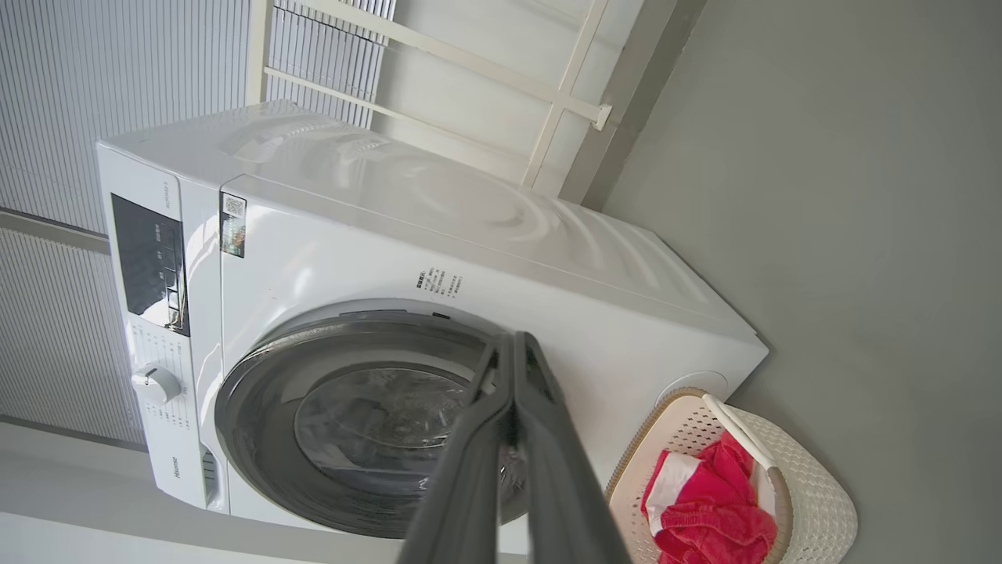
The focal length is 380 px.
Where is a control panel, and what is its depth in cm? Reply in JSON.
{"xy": [148, 258], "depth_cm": 45.5}
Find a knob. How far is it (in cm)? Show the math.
Pixel: (156, 382)
Edges: (143, 367), (168, 401)
Size in the image = √((168 − 143)² + (401 − 367)²) = 42 px
True size ≈ 5.9 cm
Depth = focal length × true size ÷ size in the image = 380 × 5.9 ÷ 42 = 53.4 cm
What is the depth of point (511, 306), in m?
0.486
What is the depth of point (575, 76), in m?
1.234
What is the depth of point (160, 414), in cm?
57.6
